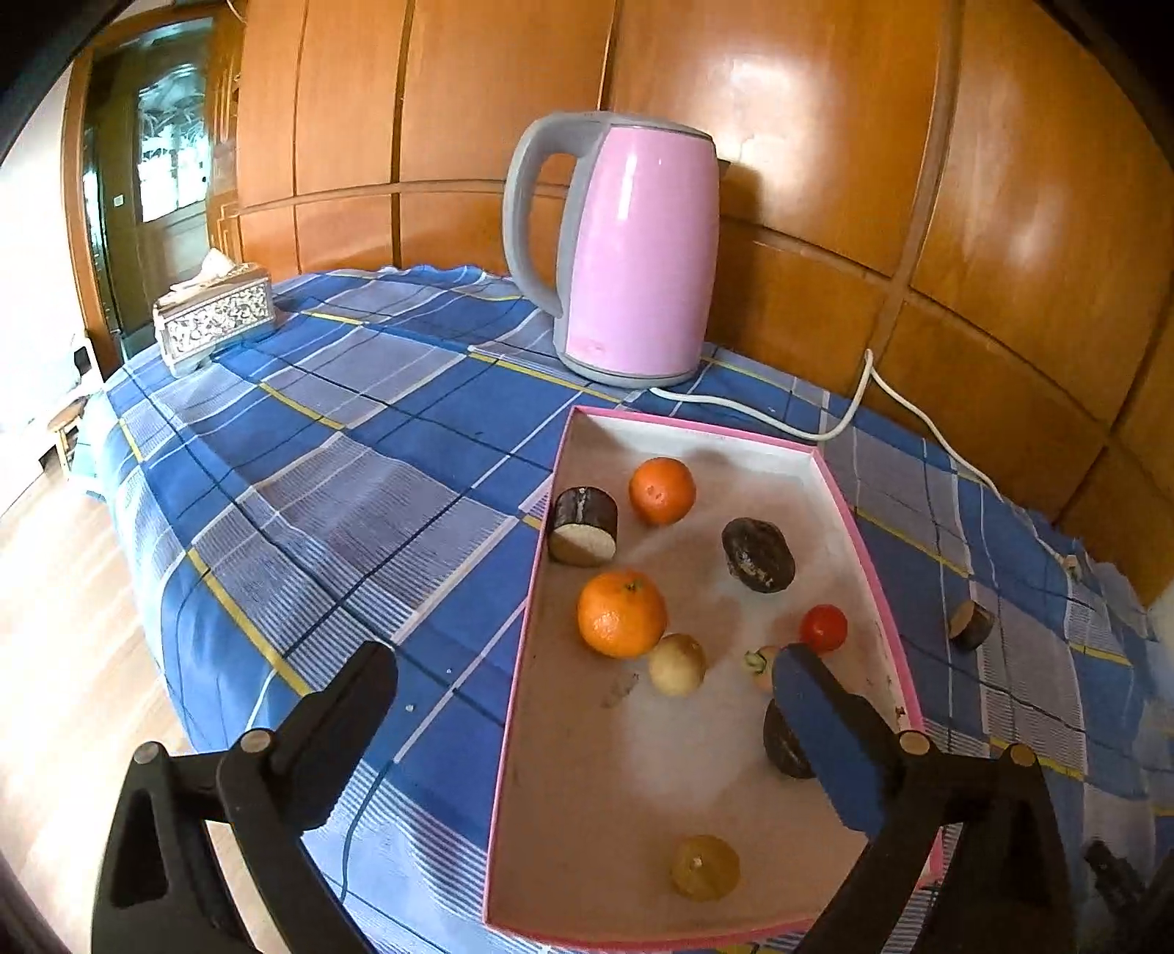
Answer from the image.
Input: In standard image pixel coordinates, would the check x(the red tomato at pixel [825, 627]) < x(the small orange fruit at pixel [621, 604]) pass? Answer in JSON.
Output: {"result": "no"}
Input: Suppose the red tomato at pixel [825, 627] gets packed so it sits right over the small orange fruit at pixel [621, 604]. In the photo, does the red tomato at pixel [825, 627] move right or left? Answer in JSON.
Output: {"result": "left"}
